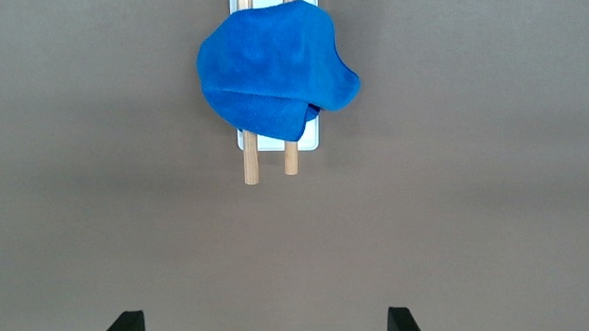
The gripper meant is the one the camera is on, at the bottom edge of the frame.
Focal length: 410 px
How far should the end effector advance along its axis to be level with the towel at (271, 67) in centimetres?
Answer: 22.8
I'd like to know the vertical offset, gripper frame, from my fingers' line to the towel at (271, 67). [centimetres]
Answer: up 13.0
